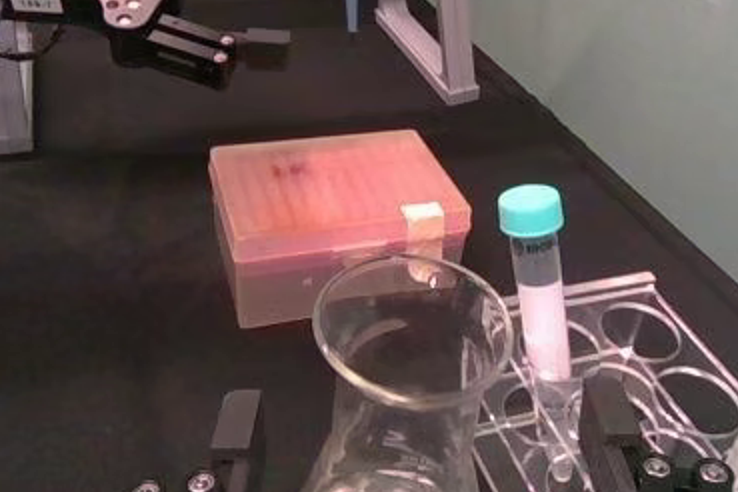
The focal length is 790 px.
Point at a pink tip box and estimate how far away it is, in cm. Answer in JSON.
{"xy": [307, 207], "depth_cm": 37.9}
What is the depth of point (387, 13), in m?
0.694
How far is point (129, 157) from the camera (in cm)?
49.0
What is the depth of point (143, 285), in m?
0.394
